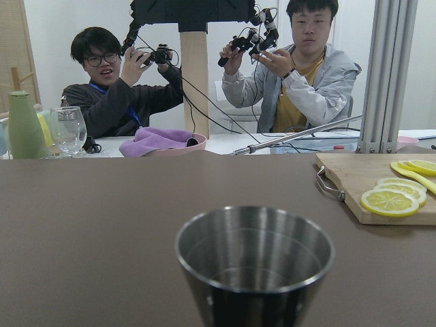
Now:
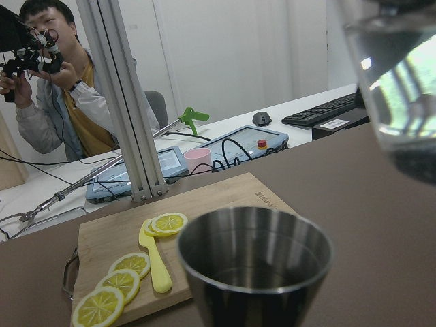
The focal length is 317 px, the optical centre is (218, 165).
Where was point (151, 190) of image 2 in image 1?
[381, 145]
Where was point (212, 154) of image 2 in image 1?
hidden
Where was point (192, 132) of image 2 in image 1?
hidden
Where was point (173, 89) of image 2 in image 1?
hidden
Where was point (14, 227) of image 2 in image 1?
hidden
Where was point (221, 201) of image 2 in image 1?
out of view
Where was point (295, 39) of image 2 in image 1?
out of view
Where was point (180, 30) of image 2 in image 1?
[353, 45]
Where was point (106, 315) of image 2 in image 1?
[402, 207]
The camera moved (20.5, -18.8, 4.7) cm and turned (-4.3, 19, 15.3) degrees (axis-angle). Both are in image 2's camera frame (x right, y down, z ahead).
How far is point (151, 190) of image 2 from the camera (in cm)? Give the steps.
Match in image 1: (381, 145)
Lens distortion: small
Corrected for the turn = (381, 145) rotated by (4.3, -19, -15.3) degrees = (253, 99)
Disparity in x = 253 - 151 = 102 px
Pixels from centre = 253 - 218 = 35 px
Depth = (focal length * move right - pixels from centre * move ahead) / disparity = (317 * 20.5 - 35 * 4.7) / 102 = (6498.5 - 164.5) / 102 = 6334 / 102 = 62.1 cm
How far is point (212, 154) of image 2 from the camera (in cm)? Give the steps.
Match in image 1: hidden, so can't triangulate
Depth: about 100.2 cm
